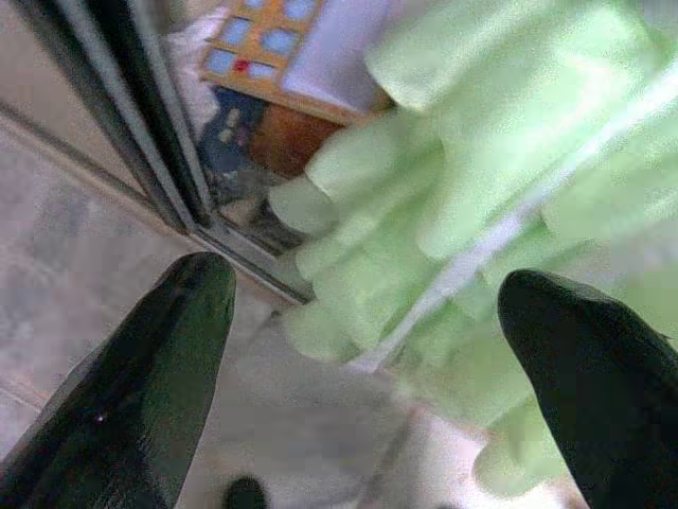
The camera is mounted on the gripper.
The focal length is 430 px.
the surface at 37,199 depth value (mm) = 734
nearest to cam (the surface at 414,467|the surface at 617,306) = surface at 617,306
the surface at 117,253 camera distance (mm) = 722
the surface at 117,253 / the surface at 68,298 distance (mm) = 102
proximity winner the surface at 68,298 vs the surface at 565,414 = surface at 565,414
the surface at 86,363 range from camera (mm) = 62
